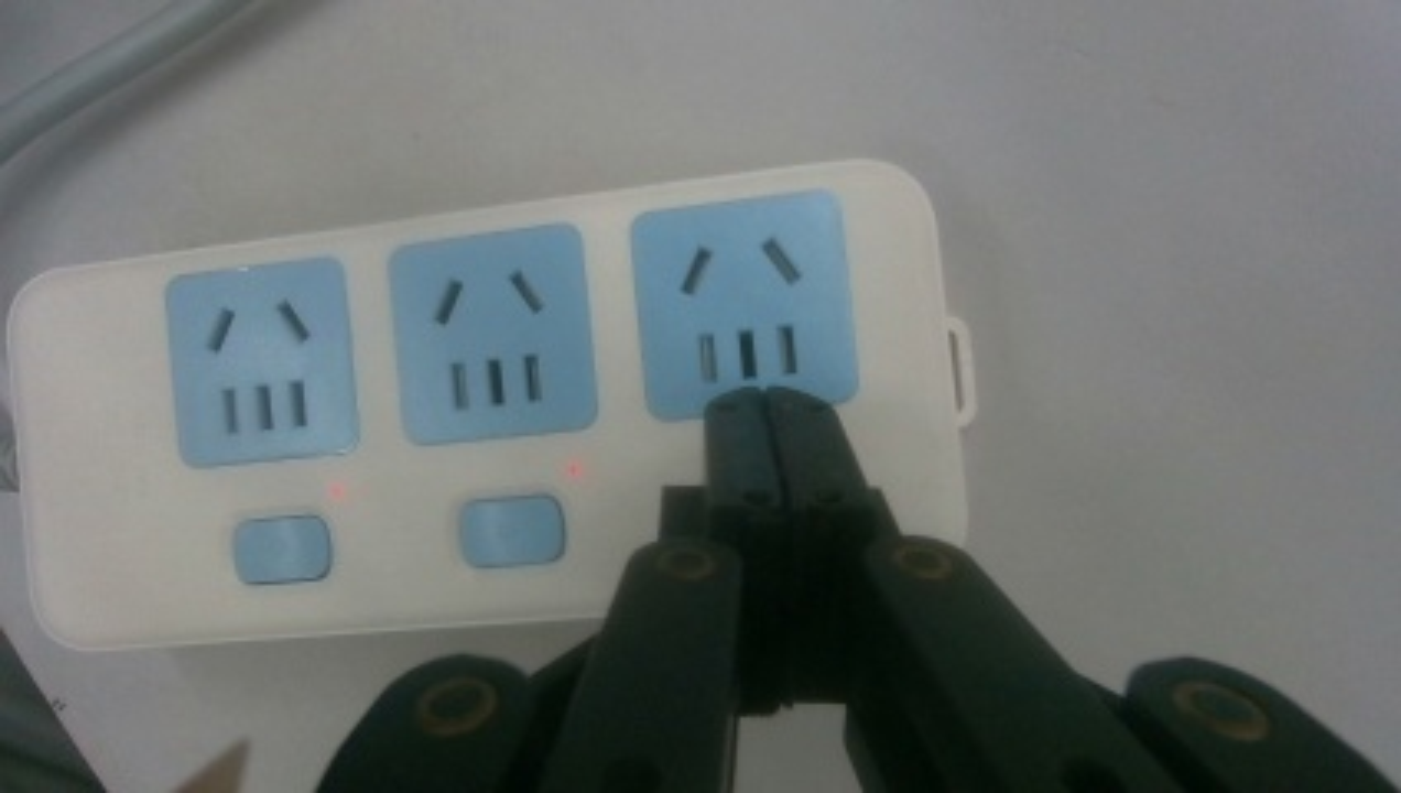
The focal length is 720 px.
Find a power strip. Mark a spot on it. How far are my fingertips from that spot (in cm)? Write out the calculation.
Where the fingertips would meet: pixel (756, 438), depth ≈ 11.2 cm
Power strip: pixel (358, 421), depth ≈ 12.2 cm
Ahead = object depth - fingertip depth = 12.2 - 11.2 = 1.0 cm
Right of the fingertips ≈ -6.7 cm
Down from the fingertips ≈ -0.2 cm
Distance = √(ahead² + right² + down²) = √(1.0² + (-6.7)² + (-0.2)²) = 6.8 cm
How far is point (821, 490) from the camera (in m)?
0.078
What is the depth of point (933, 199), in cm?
14.1
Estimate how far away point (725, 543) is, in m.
0.077
